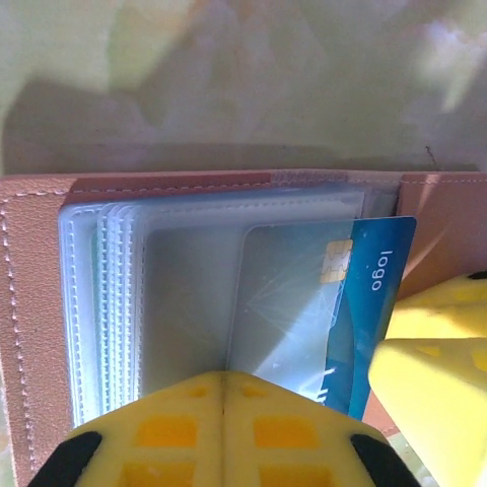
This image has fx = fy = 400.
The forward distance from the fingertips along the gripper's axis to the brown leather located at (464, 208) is 2 inches.
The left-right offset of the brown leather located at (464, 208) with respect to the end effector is 3 inches to the right.
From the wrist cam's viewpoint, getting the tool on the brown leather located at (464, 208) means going up.
